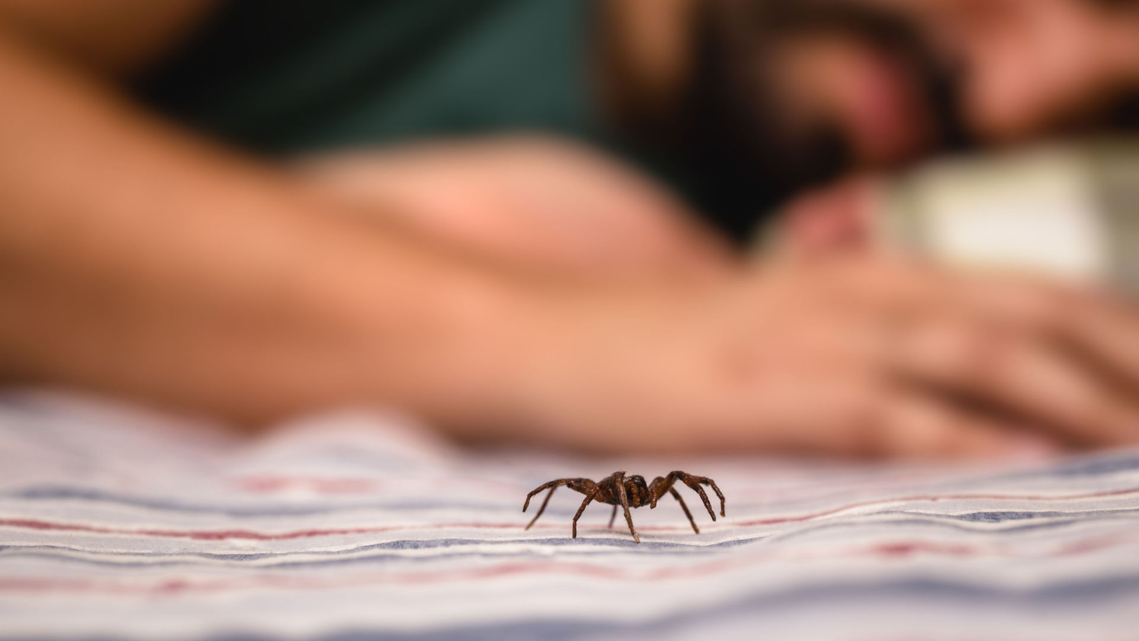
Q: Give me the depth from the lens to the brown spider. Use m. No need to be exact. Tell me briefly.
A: Around 0.18 m.
